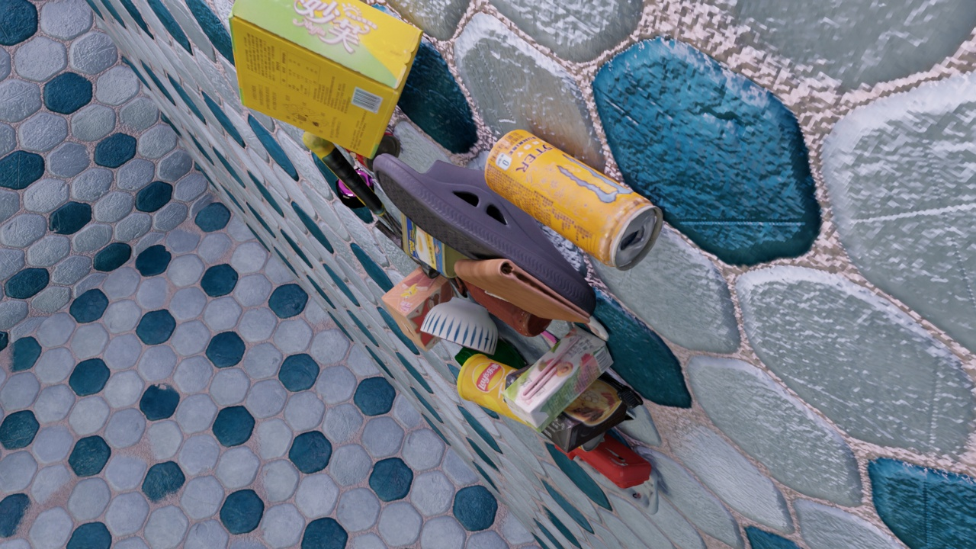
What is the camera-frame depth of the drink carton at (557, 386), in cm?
78.8
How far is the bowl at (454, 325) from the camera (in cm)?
104.6
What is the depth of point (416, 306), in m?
1.121
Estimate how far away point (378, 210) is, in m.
0.972
